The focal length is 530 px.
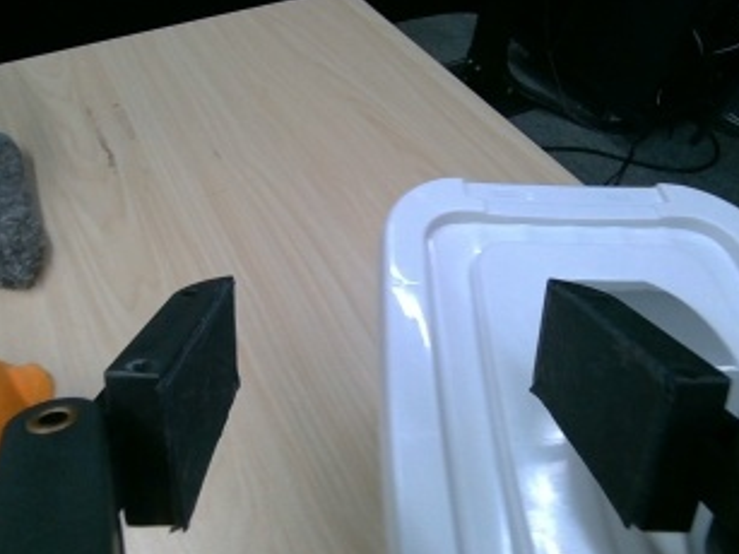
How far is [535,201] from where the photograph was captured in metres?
0.236

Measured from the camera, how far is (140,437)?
6.6cm

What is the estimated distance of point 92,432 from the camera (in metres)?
0.059

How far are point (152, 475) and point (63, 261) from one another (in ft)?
1.134

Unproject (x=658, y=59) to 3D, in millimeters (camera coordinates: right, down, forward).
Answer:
(788, -597, 1473)

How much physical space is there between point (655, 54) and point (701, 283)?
152.8cm

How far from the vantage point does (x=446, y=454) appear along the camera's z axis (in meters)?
0.164

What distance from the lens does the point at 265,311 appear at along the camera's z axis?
34.5 centimetres

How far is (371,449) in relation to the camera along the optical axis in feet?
0.972

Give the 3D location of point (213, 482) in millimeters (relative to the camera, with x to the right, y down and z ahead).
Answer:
(-84, 111, 276)

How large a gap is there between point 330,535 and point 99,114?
15.98 inches

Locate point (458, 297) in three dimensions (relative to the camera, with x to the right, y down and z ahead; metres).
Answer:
(0.034, 0.008, 0.206)

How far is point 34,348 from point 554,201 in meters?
0.311

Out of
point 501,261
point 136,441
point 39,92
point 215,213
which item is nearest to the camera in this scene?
point 136,441

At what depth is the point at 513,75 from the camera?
5.567ft

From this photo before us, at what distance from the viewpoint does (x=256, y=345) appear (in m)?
0.330

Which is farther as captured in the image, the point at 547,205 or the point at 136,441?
the point at 547,205

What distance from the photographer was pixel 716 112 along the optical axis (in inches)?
67.08

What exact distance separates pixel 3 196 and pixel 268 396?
249 millimetres

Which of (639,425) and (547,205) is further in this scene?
(547,205)

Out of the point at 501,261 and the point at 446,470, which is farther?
the point at 501,261

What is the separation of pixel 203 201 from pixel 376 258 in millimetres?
144

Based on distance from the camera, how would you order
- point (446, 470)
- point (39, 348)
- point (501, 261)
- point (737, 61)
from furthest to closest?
point (737, 61) → point (39, 348) → point (501, 261) → point (446, 470)
